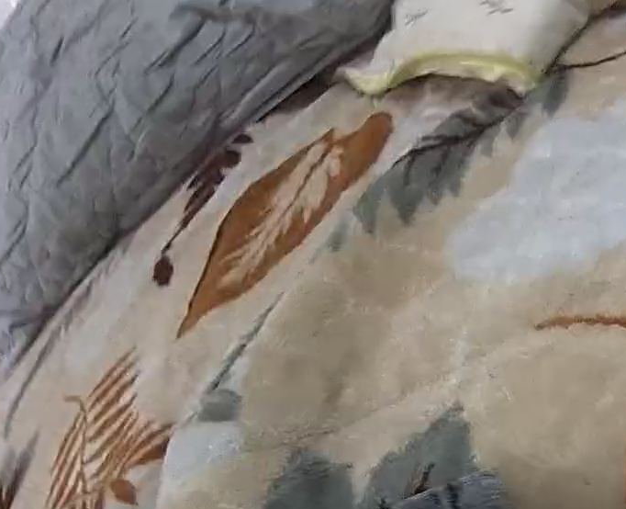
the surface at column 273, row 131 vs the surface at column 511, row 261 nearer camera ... The surface at column 511, row 261.
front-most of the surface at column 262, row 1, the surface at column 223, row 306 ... The surface at column 223, row 306.
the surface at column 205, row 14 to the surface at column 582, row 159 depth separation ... 6.9 inches.
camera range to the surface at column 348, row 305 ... 8.5 inches.
